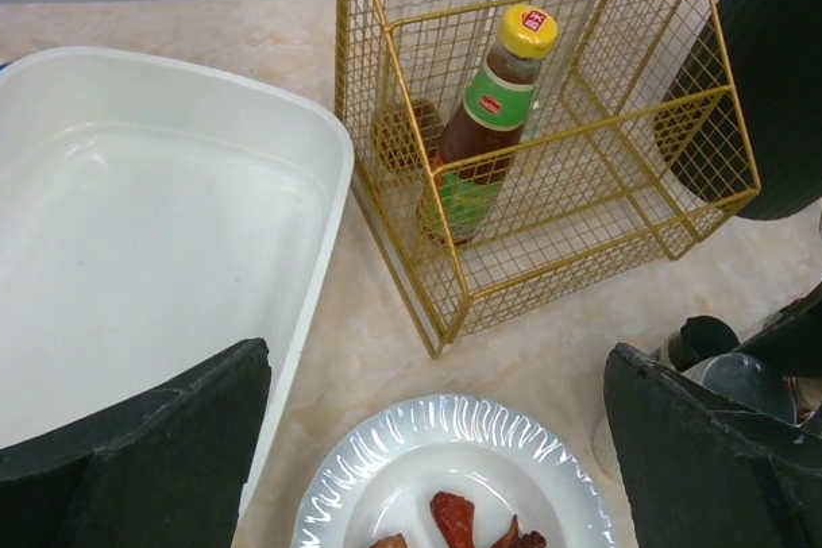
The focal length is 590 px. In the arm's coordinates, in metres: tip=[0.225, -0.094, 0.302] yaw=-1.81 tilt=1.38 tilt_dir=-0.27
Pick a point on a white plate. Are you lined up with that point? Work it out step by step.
White plate: at (321, 500)
Where the gripper would land, going straight down: (370, 511)
Error right in the image ≈ -0.032 m
Error up in the image ≈ 0.004 m
Image right, in the arm's axes = (cos(yaw), sin(yaw)) = (cos(-1.81), sin(-1.81)) = (-0.237, -0.972)
Image up, in the arm's axes = (-sin(yaw), cos(yaw)) = (0.972, -0.237)
Move = error right × image right + error up × image up = -0.032 × (-0.237, -0.972) + 0.004 × (0.972, -0.237) = (0.011, 0.030) m
Goal = tip + move = (0.225, -0.094) + (0.011, 0.030) = (0.236, -0.064) m
Distance to move = √(0.011² + 0.030²) = 0.032 m
Lined up (within 0.02 m)? 0.032 ≥ 0.02, so no
